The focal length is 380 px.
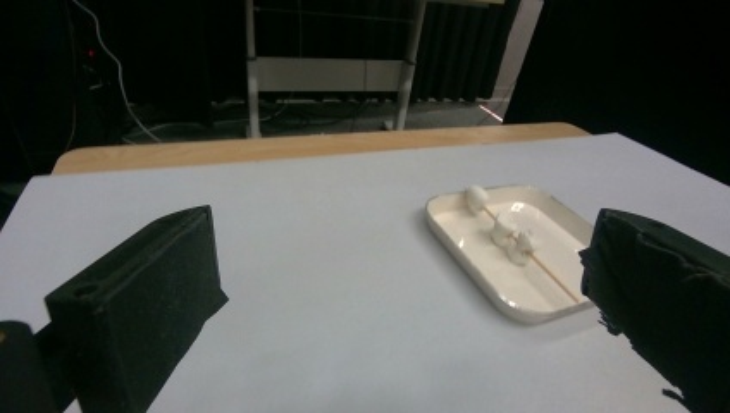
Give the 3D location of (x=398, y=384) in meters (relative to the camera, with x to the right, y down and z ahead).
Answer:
(0.020, 0.104, 0.218)

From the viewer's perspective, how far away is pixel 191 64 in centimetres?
151.8

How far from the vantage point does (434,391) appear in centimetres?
21.8

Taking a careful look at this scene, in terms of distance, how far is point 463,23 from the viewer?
84.94 inches

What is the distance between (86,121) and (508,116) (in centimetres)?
157.8

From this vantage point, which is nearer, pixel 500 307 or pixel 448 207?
pixel 500 307

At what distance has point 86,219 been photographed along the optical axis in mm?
302

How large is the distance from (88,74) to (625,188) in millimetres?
1783

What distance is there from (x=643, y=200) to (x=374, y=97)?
1884 mm

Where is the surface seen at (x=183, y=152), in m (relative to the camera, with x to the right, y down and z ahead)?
(-0.217, -0.065, 0.445)

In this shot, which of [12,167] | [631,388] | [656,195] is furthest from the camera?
[12,167]

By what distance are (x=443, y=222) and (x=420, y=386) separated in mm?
168

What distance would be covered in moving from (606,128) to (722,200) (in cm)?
66.0

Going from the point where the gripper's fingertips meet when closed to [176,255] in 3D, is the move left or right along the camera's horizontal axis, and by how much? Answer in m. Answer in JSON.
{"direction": "left", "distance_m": 0.046}

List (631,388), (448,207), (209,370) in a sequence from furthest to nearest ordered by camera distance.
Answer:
(448,207)
(631,388)
(209,370)

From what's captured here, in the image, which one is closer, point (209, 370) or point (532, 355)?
point (209, 370)

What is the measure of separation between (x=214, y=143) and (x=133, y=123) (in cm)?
145.5

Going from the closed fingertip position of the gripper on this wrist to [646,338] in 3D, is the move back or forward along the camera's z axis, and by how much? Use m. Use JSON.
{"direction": "back", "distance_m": 0.045}

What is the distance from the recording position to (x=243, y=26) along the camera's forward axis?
1.61 metres

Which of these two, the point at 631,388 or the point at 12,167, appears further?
the point at 12,167

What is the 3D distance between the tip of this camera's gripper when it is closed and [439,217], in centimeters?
25.4

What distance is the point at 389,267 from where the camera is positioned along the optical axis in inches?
11.75

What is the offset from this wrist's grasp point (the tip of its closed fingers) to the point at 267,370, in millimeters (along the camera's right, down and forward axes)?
(-66, 88, 102)

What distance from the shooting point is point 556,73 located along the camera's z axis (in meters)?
1.25

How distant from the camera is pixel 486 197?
0.36 metres

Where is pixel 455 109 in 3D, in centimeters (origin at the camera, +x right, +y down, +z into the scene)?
(58.8, -63.8, 243.5)

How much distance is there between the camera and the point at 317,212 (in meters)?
0.35
